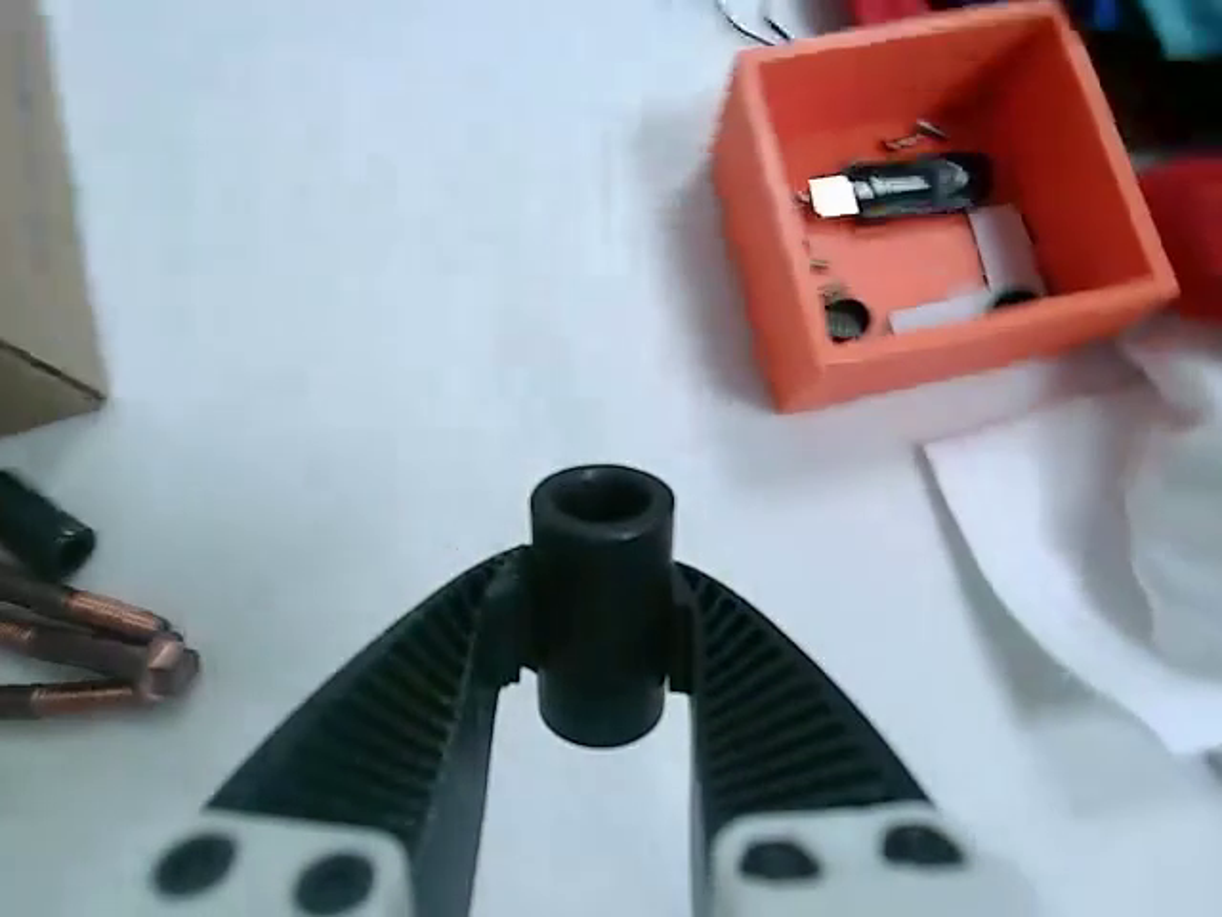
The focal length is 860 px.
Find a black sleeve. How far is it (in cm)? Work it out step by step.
Position in the image: (602, 640)
Edges: (611, 465), (611, 746)
Span in pixels = 746 − 465 = 281 px
Actual span ≈ 4.3 cm
Distance from the camera = focal length × actual span / span in pixels = 860 × 4.3 / 281 = 13.2 cm
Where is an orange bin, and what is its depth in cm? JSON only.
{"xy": [955, 344], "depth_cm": 23.0}
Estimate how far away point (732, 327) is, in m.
0.278
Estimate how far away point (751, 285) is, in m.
0.274
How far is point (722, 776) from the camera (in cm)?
8.8
